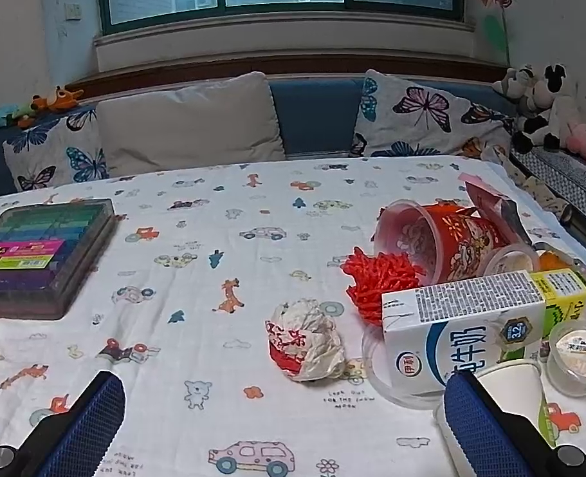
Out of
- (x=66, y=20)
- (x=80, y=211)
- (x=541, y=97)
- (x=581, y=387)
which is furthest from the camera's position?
(x=66, y=20)

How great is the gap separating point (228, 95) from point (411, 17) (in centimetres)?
128.9

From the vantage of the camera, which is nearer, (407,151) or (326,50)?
(407,151)

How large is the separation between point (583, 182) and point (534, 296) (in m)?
1.13

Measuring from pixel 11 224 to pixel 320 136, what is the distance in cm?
107.7

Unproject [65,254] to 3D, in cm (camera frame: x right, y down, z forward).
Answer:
(-24.1, 1.4, 37.2)

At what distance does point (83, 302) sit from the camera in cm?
36.5

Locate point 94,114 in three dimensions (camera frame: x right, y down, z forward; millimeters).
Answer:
(-666, -432, 1182)

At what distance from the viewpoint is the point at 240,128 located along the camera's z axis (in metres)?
1.22

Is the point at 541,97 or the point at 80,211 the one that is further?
the point at 541,97

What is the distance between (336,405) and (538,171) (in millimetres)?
1306

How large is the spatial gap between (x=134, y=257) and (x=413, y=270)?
0.32 meters

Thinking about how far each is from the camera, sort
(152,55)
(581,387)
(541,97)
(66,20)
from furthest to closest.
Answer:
(152,55) > (66,20) > (541,97) > (581,387)

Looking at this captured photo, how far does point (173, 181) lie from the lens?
0.63 metres

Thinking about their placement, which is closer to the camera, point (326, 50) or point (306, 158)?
point (306, 158)

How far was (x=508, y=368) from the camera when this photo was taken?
0.19m

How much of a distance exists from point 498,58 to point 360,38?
70.9 centimetres

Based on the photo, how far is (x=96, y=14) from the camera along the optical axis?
5.645ft

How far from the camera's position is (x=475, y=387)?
0.09m

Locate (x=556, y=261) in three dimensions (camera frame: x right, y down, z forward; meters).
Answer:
(0.256, 0.018, 0.324)

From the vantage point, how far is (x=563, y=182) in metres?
1.08

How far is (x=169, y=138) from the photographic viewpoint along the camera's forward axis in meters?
1.18

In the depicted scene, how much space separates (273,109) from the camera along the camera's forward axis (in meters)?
1.27
